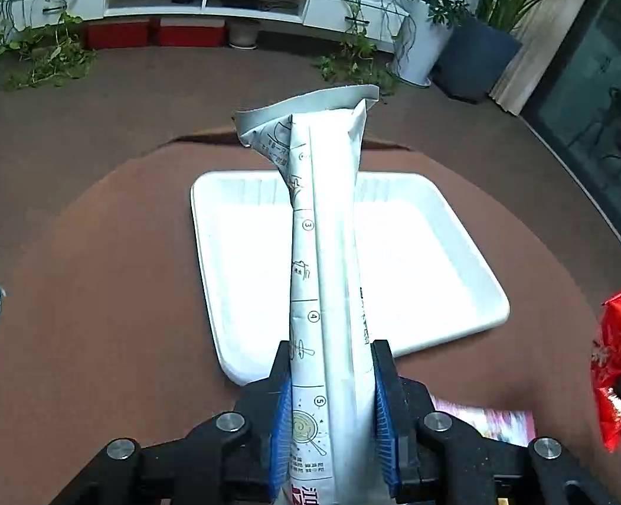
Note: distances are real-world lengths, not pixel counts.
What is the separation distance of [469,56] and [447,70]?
180mm

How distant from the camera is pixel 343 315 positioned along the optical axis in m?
0.106

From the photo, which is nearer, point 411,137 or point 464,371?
point 464,371

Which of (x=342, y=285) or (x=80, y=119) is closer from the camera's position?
(x=342, y=285)

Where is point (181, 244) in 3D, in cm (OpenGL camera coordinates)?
(-12.4, 0.8, -33.6)

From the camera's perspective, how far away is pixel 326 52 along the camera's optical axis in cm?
196.9

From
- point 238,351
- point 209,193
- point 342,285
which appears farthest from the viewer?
point 209,193

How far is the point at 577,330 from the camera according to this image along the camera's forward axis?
1.303 ft

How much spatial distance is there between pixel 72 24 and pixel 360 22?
1.436 metres

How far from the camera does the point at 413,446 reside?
0.066 metres

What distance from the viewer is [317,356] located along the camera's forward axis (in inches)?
3.89

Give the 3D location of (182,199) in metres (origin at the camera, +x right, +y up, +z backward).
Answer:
(-0.138, 0.057, -0.374)

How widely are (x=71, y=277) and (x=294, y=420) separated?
28.8 centimetres

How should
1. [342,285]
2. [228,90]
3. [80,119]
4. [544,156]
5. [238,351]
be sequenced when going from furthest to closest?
[544,156], [228,90], [80,119], [238,351], [342,285]

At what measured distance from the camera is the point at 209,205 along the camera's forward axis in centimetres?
36.4

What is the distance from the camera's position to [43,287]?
0.267m

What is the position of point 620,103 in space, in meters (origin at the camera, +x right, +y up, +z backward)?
(2.115, 1.066, -1.680)

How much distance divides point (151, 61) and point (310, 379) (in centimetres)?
188.3

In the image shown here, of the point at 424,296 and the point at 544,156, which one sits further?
the point at 544,156

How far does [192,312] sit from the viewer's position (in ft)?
0.970

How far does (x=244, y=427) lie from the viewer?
7.3 cm

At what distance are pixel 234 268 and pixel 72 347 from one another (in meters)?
0.163

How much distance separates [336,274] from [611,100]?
9.337ft
